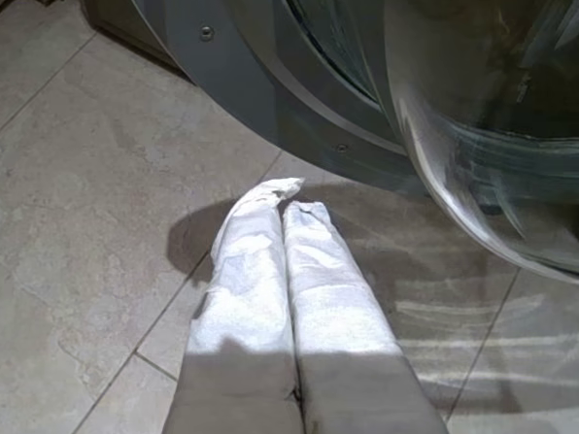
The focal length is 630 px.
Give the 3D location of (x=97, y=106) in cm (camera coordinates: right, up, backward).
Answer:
(-27.3, 15.6, -87.8)

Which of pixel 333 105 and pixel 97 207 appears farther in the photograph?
pixel 97 207

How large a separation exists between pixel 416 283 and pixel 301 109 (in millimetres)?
467

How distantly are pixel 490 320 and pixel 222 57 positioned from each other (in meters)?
0.567

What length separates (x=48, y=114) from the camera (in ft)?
2.833

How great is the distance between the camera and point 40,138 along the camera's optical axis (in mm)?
843

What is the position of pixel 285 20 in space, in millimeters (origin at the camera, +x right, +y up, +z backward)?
(-3, 99, -326)

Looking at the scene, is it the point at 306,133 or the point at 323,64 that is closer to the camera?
the point at 323,64

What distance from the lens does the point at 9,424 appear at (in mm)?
660

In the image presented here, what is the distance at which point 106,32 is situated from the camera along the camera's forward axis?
93.8cm

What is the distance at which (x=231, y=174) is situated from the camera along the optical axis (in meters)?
0.851

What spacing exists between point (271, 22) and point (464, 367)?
559 mm

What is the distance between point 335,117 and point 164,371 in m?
0.435

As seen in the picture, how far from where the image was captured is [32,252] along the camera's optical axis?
0.762 m

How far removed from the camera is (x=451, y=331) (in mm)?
781

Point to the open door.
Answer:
(572, 89)

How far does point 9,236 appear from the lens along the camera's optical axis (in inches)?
30.31

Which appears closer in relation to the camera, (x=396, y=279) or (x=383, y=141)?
(x=383, y=141)
